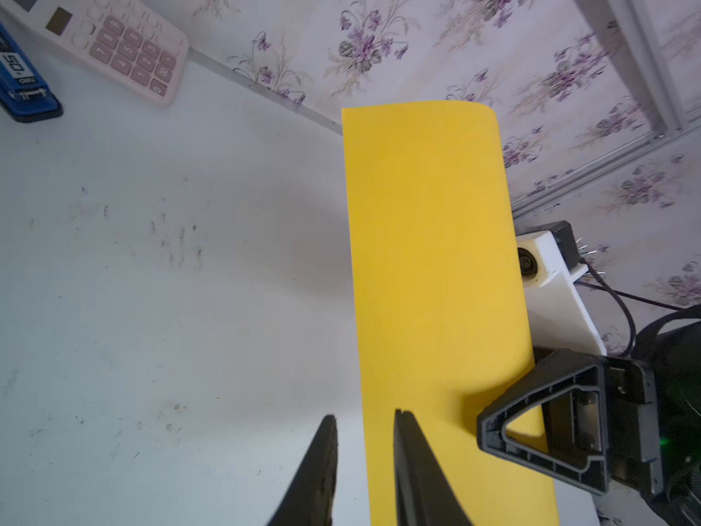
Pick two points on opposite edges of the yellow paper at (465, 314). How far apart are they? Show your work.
Physical size ≈ 9.9 cm
Edges: (357, 323), (526, 310)
Size in the image = √((526 - 357)² + (323 - 310)²) = 169 px
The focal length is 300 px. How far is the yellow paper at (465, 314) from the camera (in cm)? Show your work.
Depth = focal length · physical size / size in the image = 300 · 9.9 / 169 = 17.6 cm
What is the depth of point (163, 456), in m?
0.249
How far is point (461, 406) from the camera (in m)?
0.157
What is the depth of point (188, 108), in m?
0.367
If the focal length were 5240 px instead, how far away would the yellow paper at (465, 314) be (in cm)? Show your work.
Depth = focal length · physical size / size in the image = 5240 · 9.9 / 169 = 307.0 cm
